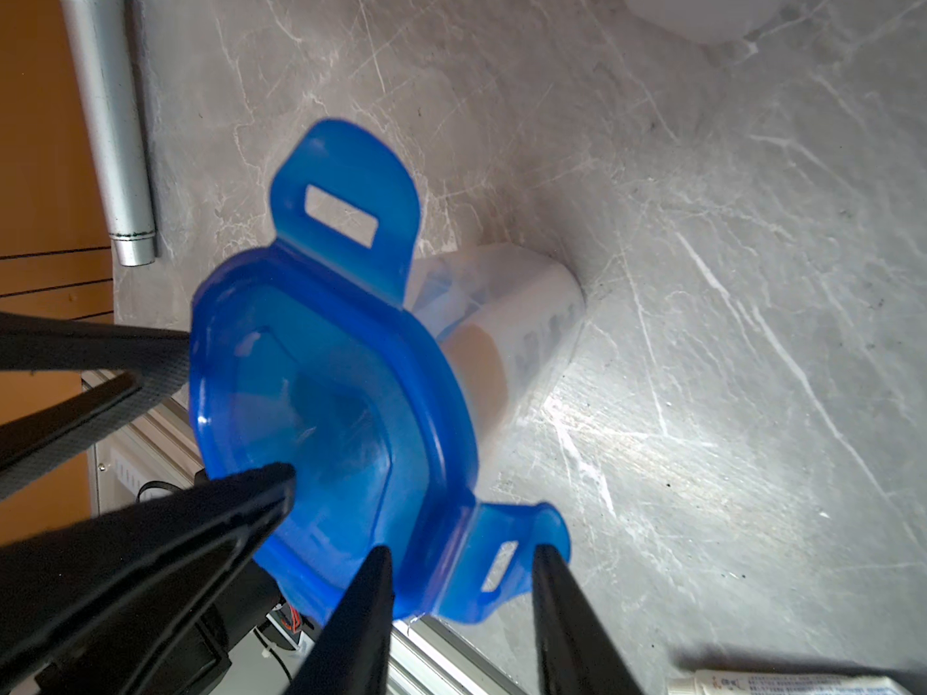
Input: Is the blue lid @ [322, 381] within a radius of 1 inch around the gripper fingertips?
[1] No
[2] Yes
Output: [1] No
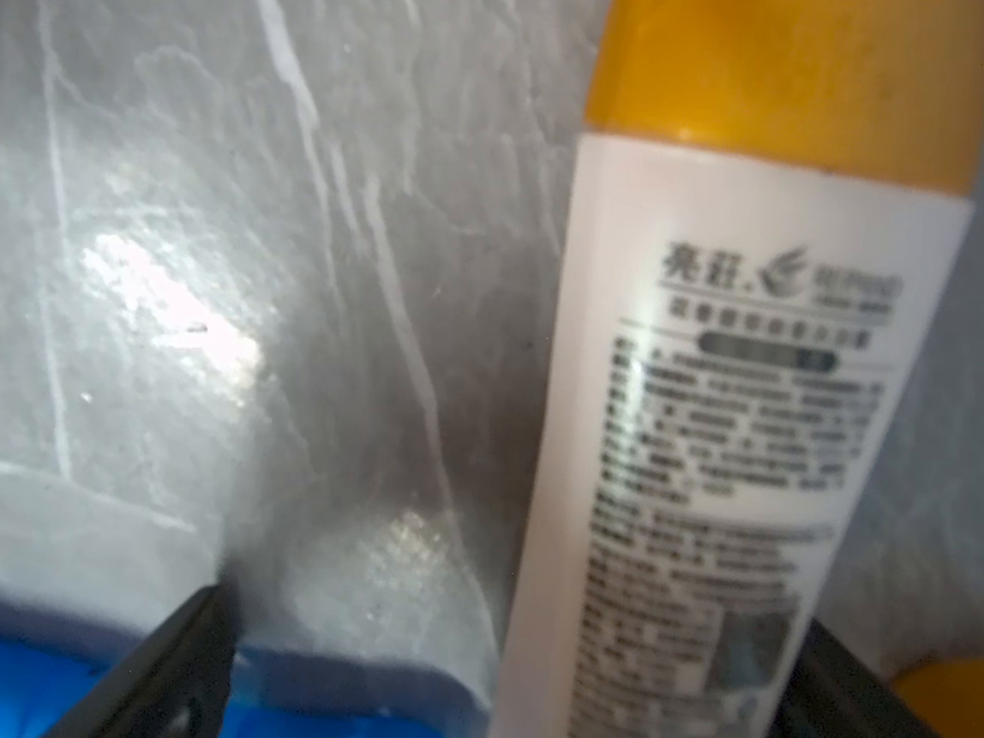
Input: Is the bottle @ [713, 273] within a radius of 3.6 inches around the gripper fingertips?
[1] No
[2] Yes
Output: [2] Yes
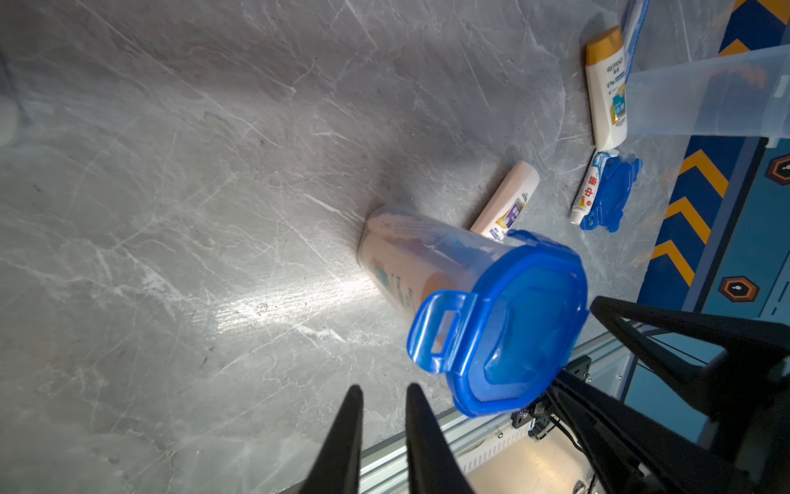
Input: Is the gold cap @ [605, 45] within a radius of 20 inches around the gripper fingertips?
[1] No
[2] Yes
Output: [2] Yes
